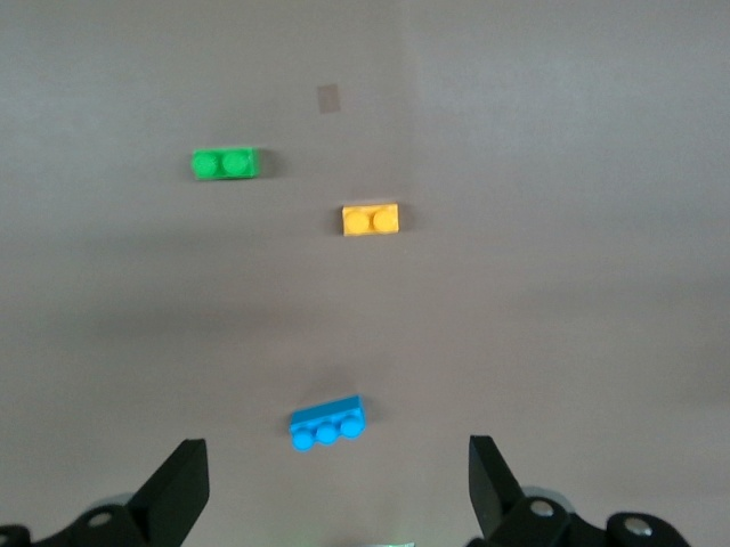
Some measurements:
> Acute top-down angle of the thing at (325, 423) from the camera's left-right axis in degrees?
15
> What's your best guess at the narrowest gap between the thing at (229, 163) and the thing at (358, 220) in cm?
10.3
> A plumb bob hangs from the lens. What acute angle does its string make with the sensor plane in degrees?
75
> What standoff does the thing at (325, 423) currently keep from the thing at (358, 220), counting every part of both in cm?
22.3
